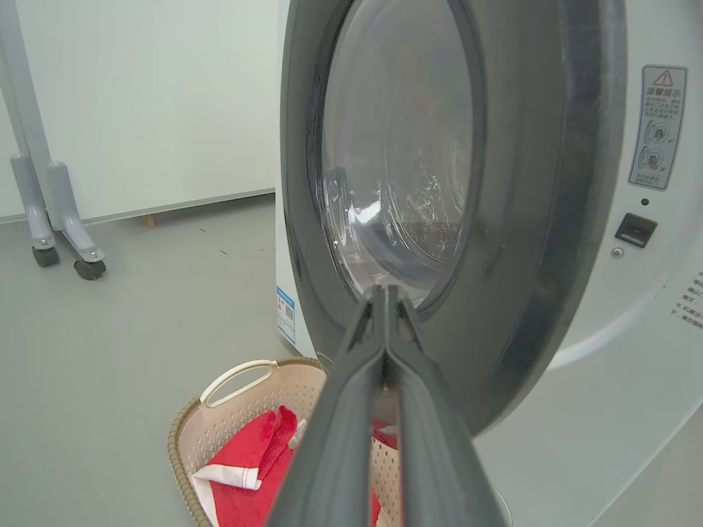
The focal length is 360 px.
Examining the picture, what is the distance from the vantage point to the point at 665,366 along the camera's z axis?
239mm

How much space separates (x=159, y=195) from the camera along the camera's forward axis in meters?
1.04

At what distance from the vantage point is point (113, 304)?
0.87 meters

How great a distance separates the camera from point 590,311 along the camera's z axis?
271 millimetres

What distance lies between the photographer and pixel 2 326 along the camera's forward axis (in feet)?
2.48

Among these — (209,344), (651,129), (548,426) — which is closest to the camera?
(651,129)

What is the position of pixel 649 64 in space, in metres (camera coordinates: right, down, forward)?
(0.188, -0.127, 0.218)

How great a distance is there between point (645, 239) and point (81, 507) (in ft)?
2.27

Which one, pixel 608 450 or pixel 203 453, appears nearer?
pixel 608 450

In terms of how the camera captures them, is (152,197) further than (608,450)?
Yes

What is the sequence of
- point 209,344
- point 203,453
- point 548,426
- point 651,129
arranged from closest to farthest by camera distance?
point 651,129 → point 548,426 → point 203,453 → point 209,344

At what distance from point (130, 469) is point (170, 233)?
2.820 feet

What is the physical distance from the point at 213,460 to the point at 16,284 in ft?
2.68

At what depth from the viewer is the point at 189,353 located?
738 millimetres

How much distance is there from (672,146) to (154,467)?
69.0cm

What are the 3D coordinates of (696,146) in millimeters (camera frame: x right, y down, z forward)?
(214, -74, 210)

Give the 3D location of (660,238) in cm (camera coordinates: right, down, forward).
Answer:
(21.0, -1.7, 23.1)

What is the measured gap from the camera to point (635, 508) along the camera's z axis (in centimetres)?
49.6

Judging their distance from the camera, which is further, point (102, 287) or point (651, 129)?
point (102, 287)

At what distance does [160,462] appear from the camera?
52.0 cm

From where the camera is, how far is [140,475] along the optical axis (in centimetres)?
49.9

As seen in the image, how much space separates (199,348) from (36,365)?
0.945ft

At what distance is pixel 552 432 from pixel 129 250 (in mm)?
1187
